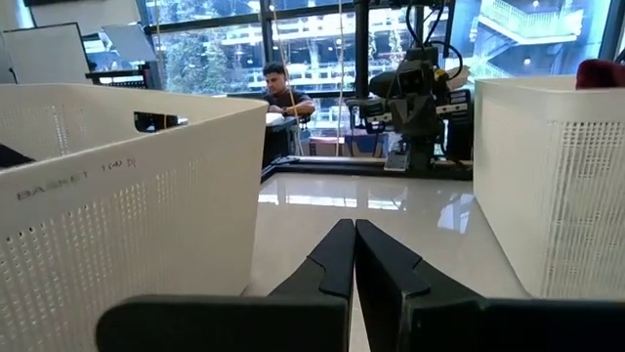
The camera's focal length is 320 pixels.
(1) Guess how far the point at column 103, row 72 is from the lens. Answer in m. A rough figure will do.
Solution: 2.5 meters
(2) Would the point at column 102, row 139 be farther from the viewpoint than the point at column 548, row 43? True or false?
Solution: false
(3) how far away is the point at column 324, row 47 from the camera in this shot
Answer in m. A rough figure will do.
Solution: 3.4 meters
